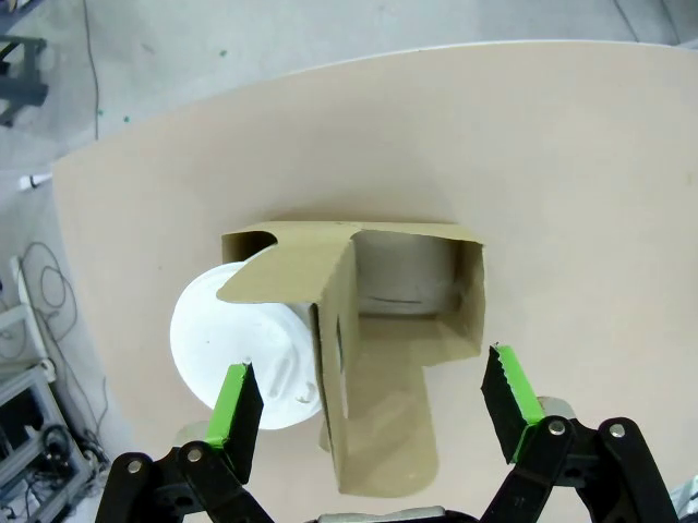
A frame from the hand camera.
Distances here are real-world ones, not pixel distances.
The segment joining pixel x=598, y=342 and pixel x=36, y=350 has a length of 2039mm.
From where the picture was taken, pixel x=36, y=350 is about 1409mm away.
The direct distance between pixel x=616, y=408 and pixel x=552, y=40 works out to 386mm.
